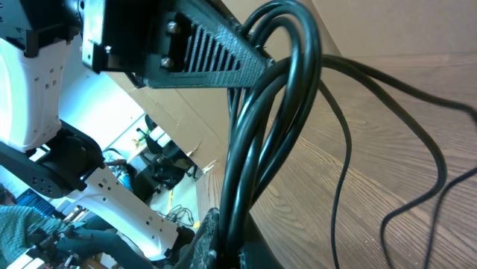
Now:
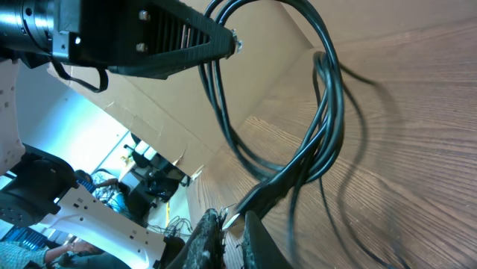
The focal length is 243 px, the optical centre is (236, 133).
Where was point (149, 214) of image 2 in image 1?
[152, 198]
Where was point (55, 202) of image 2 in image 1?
[81, 180]
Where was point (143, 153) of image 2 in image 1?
[157, 139]
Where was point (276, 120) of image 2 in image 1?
hidden
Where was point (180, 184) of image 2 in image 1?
[186, 174]
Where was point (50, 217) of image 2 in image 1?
[76, 192]
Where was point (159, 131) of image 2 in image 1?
[177, 120]
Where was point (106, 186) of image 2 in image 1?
[114, 165]
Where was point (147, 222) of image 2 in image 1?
[150, 206]
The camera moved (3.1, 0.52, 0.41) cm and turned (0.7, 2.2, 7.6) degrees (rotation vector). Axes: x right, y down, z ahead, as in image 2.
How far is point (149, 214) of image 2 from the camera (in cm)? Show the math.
Same point in image 1: (152, 198)
Lens distortion: small
Corrected for the turn = (152, 198) rotated by (-0.7, -2.2, -7.6) degrees = (151, 213)
Shift in x = 151 − 149 = 2 px, too small to triangulate
Estimated depth ≈ 364.2 cm
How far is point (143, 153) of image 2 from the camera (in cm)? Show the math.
Same point in image 1: (157, 139)
Lens distortion: small
Corrected for the turn = (157, 139) rotated by (-0.7, -2.2, -7.6) degrees = (148, 153)
Shift in x = 148 − 143 = 5 px, too small to triangulate
Estimated depth ≈ 147.9 cm
